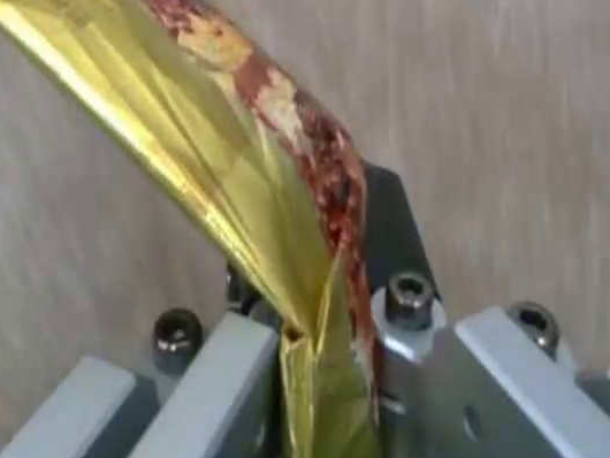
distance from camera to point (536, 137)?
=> about 220 mm
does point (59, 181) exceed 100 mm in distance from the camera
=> yes
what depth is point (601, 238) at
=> about 204 mm
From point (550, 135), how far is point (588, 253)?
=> about 39 mm
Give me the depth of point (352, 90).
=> about 223 mm
